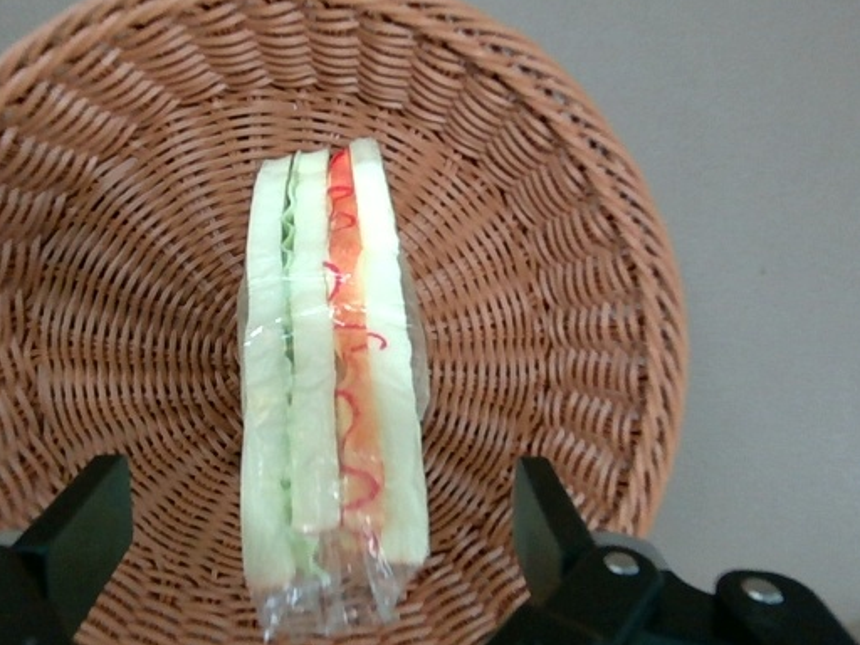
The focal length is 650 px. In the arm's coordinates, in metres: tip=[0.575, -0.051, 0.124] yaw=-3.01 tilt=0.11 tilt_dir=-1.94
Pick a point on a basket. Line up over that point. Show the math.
Basket: pixel (47, 326)
Going straight down, the gripper lands at: (327, 463)
Error right in the image ≈ -0.117 m
Error up in the image ≈ 0.018 m
Image right, in the arm's axes = (cos(yaw), sin(yaw)) = (cos(-3.01), sin(-3.01)) = (-0.991, -0.131)
Image up, in the arm's axes = (-sin(yaw), cos(yaw)) = (0.131, -0.991)
Move = error right × image right + error up × image up = -0.117 × (-0.991, -0.131) + 0.018 × (0.131, -0.991) = (0.118, -0.003) m
Goal = tip + move = (0.575, -0.051) + (0.118, -0.003) = (0.693, -0.054) m
Distance to move = √(0.118² + (-0.003)²) = 0.118 m
Lined up already (within 0.02 m)? 0.118 ≥ 0.02, so no
